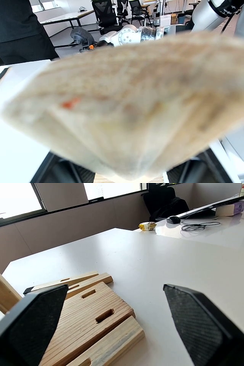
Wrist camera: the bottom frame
**Question:** Which has more distance from the camera: the board at (87,312) or pixel (217,232)? Reply in plain English.
**Answer:** Of pixel (217,232) and the board at (87,312), the one farther from the camera is pixel (217,232).

**Question:** Pixel (202,252) is less than 74cm from camera, true? Write 1 for yes and 0 for no.
**Answer:** 1

**Question:** What's farther from the viewpoint: pixel (124,296) or pixel (111,325)? Reply in plain English.
**Answer:** Between pixel (124,296) and pixel (111,325), the object deeper in the scene is pixel (124,296).

**Question:** From this vantage point, how far off is pixel (170,289) in centimetres? No need to be exact. Reply in plain English.
**Answer:** Pixel (170,289) appears at a camera distance of 9cm.

**Question:** What is the distance between the camera and pixel (102,190) in centimetres? No need to be exact. Reply in plain English.
**Answer:** The z-distance from the camera to pixel (102,190) is 142cm.

**Question:** How far is pixel (18,193) located from the board at (87,312) in centimetres? No need to be exact. Reply in plain English.
**Answer:** Measured in 3D, the distance from pixel (18,193) to the board at (87,312) is 154cm.

**Question:** how far away is pixel (18,193) from the camera in this shot
Answer in centimetres. No need to be exact. Reply in plain English.
**Answer:** The camera sees pixel (18,193) at a depth of 109cm.

**Question:** Calculate the distance from pixel (124,296) to pixel (217,232). Answer in centimetres. No need to be exact. Reply in plain English.
**Answer:** Pixel (124,296) and pixel (217,232) sit about 52cm from each other.

